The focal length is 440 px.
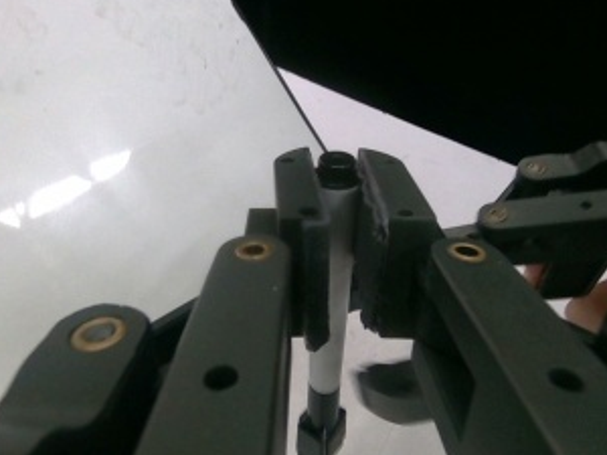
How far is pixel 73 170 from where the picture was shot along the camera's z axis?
0.590ft

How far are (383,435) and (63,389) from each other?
197 mm

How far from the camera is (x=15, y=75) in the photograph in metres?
0.174

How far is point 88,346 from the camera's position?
62 mm

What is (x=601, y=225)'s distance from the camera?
0.112 meters

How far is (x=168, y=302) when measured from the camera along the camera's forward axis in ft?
0.635

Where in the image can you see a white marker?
(334,280)

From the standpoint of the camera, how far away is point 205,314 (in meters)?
0.065

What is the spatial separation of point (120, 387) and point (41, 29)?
0.188 m

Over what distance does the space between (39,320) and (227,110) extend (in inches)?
5.52

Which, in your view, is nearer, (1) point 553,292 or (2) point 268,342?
(2) point 268,342

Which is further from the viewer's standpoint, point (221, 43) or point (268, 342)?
point (221, 43)

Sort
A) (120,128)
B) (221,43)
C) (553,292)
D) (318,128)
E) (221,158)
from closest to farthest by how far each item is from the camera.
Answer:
1. (553,292)
2. (120,128)
3. (221,158)
4. (221,43)
5. (318,128)

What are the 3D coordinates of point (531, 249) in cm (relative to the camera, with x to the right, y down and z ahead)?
(6.4, 0.6, 12.2)

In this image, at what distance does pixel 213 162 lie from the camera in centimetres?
22.8

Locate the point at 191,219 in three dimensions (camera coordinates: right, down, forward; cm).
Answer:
(-5.4, -0.4, 21.1)

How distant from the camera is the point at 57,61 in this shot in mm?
186

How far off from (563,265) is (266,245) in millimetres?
96
